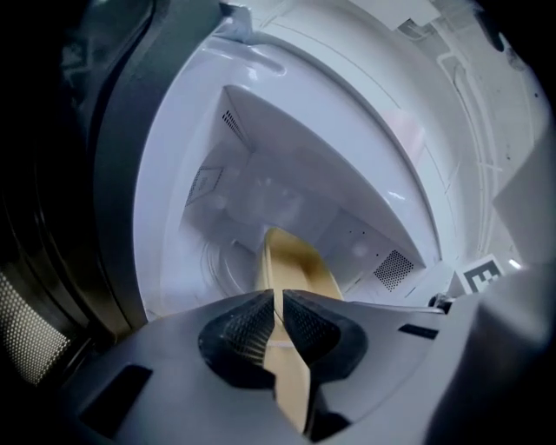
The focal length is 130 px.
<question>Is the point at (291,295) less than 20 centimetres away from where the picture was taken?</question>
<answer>yes</answer>
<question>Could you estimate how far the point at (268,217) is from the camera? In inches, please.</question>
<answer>about 14.0 inches</answer>
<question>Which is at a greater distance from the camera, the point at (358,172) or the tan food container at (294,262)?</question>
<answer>the tan food container at (294,262)</answer>
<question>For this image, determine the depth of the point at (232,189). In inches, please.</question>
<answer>about 12.2 inches</answer>
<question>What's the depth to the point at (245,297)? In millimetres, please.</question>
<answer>about 87 millimetres</answer>
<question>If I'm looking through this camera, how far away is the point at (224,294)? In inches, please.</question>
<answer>about 6.4 inches</answer>
